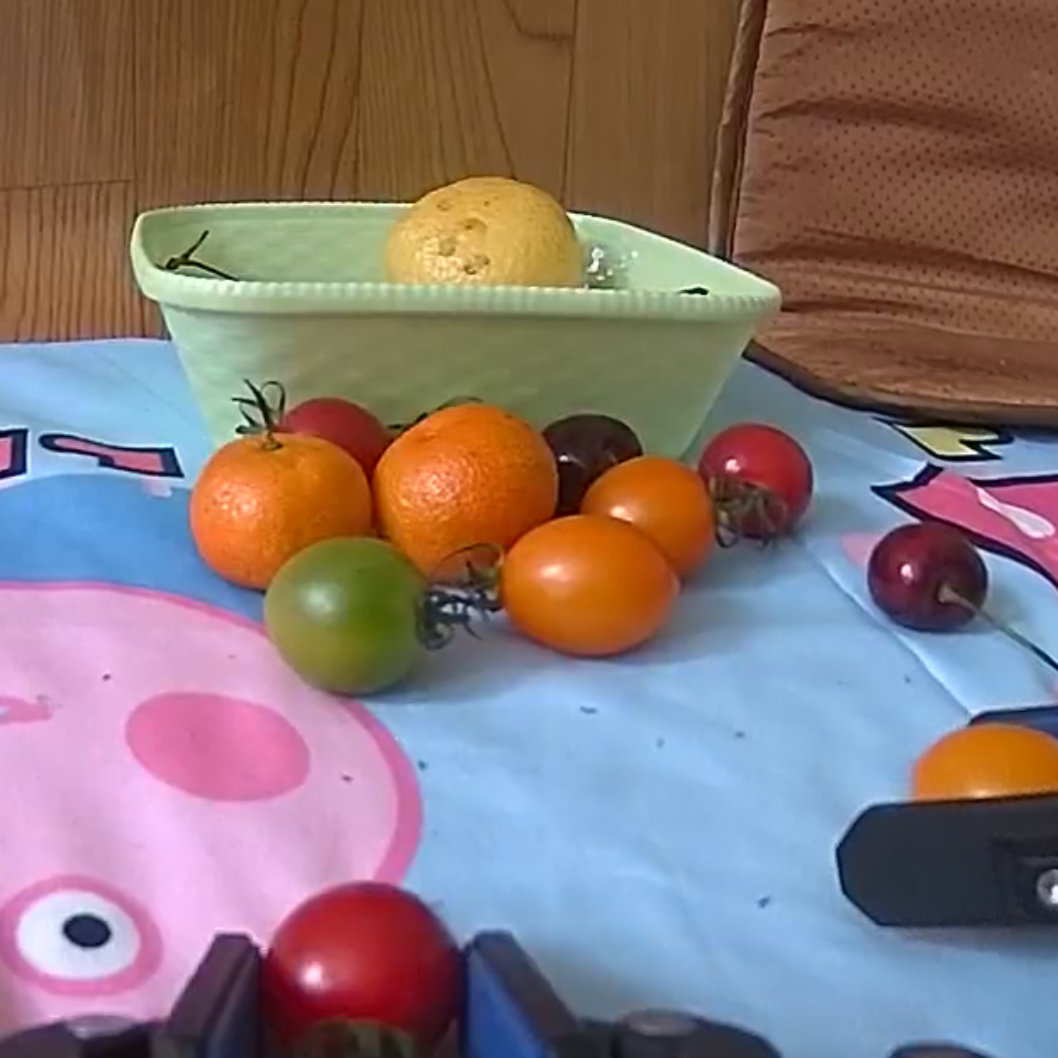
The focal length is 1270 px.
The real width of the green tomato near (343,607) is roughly 2.8 centimetres.
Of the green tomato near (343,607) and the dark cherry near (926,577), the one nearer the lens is the green tomato.
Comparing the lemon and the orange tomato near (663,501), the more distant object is the lemon.
